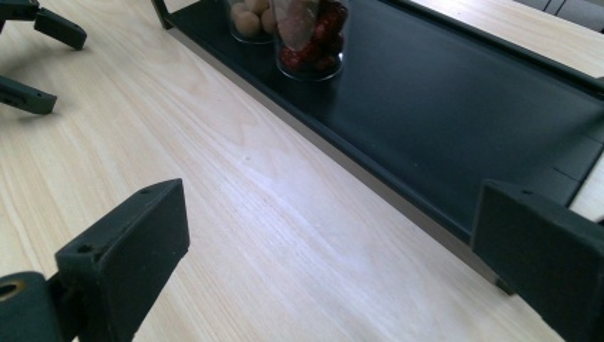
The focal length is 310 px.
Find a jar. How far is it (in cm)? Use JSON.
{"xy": [311, 20], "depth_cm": 23.3}
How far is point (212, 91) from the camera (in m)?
0.280
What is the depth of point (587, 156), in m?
0.220
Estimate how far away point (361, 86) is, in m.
0.267
